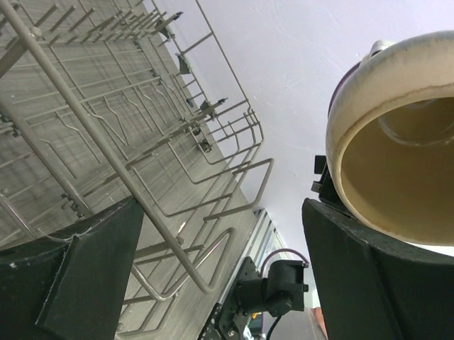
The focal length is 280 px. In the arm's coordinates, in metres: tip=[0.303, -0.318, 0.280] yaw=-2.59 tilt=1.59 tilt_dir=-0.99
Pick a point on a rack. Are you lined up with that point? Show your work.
Rack: at (103, 124)
Where the gripper would land if it went straight down: (2, 294)
Gap right in the image ≈ 0.011 m
Gap up in the image ≈ 0.261 m
Image right, in the arm's axes = (cos(yaw), sin(yaw)) = (cos(-2.59), sin(-2.59)) = (-0.852, -0.524)
Image up, in the arm's axes = (-sin(yaw), cos(yaw)) = (0.524, -0.852)
Move = gap right × image right + gap up × image up = 0.011 × (-0.852, -0.524) + 0.261 × (0.524, -0.852) = (0.127, -0.228) m
New position = tip + move = (0.303, -0.318) + (0.127, -0.228) = (0.430, -0.546) m
Distance to move = √(0.127² + (-0.228)²) = 0.261 m
Lined up (within 0.02 m)? 0.261 ≥ 0.02, so no
